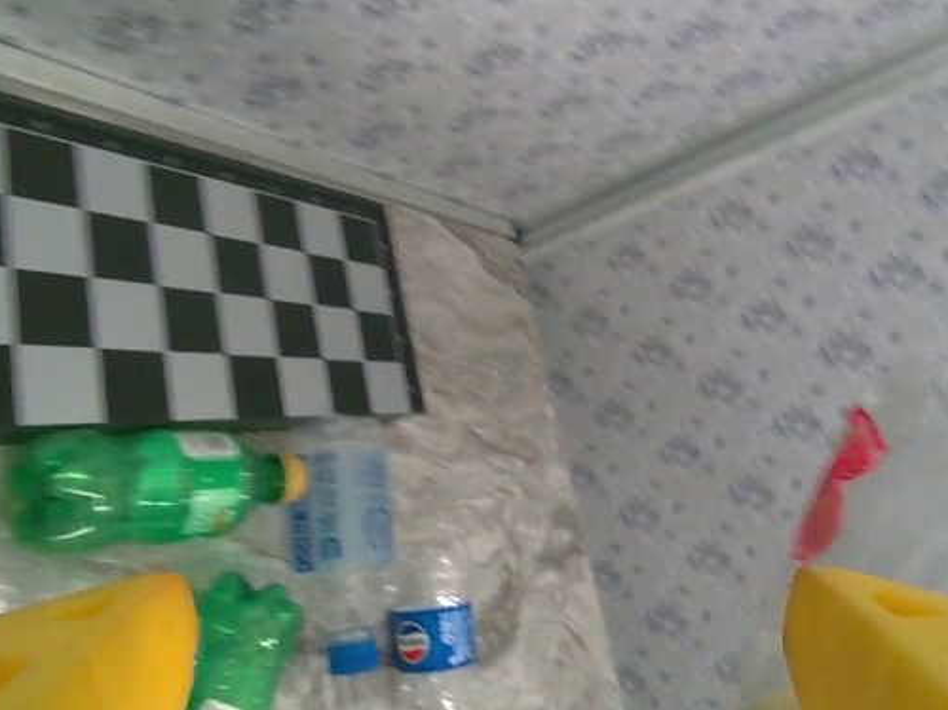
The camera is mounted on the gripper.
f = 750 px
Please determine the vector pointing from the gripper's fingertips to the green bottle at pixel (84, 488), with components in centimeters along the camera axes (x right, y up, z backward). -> (-18.6, -3.8, -25.6)
